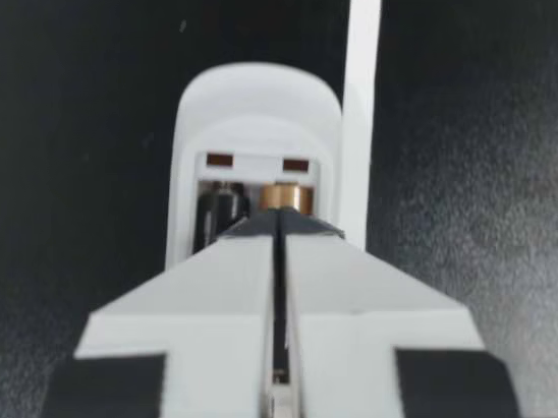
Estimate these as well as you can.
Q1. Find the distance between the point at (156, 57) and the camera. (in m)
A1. around 0.193 meters

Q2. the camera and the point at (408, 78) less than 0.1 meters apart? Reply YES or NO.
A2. NO

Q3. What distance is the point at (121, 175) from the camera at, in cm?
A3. around 19.1 centimeters

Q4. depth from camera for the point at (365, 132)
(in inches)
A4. around 7.6 inches

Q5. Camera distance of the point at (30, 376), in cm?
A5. around 18.5 centimeters

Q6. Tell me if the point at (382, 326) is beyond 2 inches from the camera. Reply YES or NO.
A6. YES

